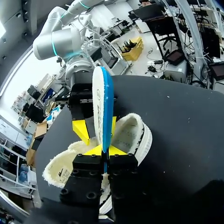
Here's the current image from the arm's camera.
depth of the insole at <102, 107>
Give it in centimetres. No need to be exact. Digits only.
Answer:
9
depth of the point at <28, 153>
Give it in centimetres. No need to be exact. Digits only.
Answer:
118
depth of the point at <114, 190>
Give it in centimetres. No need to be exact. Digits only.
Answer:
5
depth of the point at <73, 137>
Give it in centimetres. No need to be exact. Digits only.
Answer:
33
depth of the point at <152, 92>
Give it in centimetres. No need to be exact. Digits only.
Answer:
24
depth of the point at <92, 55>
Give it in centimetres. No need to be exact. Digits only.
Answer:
112
